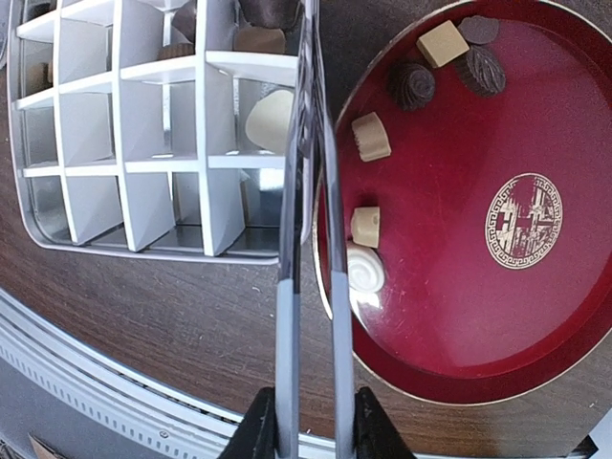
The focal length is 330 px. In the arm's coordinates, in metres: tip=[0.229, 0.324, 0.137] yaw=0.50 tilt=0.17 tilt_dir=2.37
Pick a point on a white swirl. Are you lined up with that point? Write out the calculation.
White swirl: pixel (366, 273)
Where the gripper would land: (323, 279)
Gap right in the image: about 0.027 m
Gap up in the image: about 0.000 m
Image right, in the arm's axes = (cos(yaw), sin(yaw)) = (cos(0.50), sin(0.50)) = (0.878, 0.479)
Image up, in the arm's axes = (-sin(yaw), cos(yaw)) = (-0.479, 0.878)
Move = gap right * image right + gap up * image up = 0.027 * (0.878, 0.479) + 0.000 * (-0.479, 0.878) = (0.024, 0.013) m
Target = tip + move = (0.229, 0.324) + (0.024, 0.013) = (0.253, 0.337) m
Length of the move = sqrt(0.024^2 + 0.013^2) = 0.027 m
Lined up (within 0.02 m)? 0.027 >= 0.02, so no
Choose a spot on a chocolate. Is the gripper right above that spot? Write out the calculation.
Chocolate: pixel (411, 83)
Where the gripper would land: (323, 279)
Gap right in the image: about 0.050 m
Gap up in the image: about 0.111 m
Image right, in the arm's axes = (cos(yaw), sin(yaw)) = (cos(0.50), sin(0.50)) = (0.878, 0.479)
Image up, in the arm's axes = (-sin(yaw), cos(yaw)) = (-0.479, 0.878)
Move = gap right * image right + gap up * image up = 0.050 * (0.878, 0.479) + 0.111 * (-0.479, 0.878) = (-0.009, 0.121) m
Target = tip + move = (0.229, 0.324) + (-0.009, 0.121) = (0.220, 0.445) m
Length of the move = sqrt((-0.009)^2 + 0.121^2) = 0.121 m
Lined up (within 0.02 m)? 0.121 >= 0.02, so no
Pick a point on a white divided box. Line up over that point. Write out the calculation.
White divided box: pixel (137, 162)
Where the gripper would land: (323, 279)
Gap right in the image: about -0.085 m
Gap up in the image: about 0.074 m
Image right, in the arm's axes = (cos(yaw), sin(yaw)) = (cos(0.50), sin(0.50)) = (0.878, 0.479)
Image up, in the arm's axes = (-sin(yaw), cos(yaw)) = (-0.479, 0.878)
Move = gap right * image right + gap up * image up = -0.085 * (0.878, 0.479) + 0.074 * (-0.479, 0.878) = (-0.110, 0.024) m
Target = tip + move = (0.229, 0.324) + (-0.110, 0.024) = (0.119, 0.348) m
Length of the move = sqrt((-0.110)^2 + 0.024^2) = 0.113 m
Already lined up (within 0.02 m)? 0.113 >= 0.02, so no
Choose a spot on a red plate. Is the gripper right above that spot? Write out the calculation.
Red plate: pixel (493, 300)
Where the gripper would land: (323, 279)
Gap right in the image: about 0.129 m
Gap up in the image: about -0.034 m
Image right, in the arm's axes = (cos(yaw), sin(yaw)) = (cos(0.50), sin(0.50)) = (0.878, 0.479)
Image up, in the arm's axes = (-sin(yaw), cos(yaw)) = (-0.479, 0.878)
Move = gap right * image right + gap up * image up = 0.129 * (0.878, 0.479) + (-0.034) * (-0.479, 0.878) = (0.130, 0.032) m
Target = tip + move = (0.229, 0.324) + (0.130, 0.032) = (0.359, 0.356) m
Length of the move = sqrt(0.130^2 + 0.032^2) = 0.134 m
Lined up (within 0.02 m)? 0.134 >= 0.02, so no
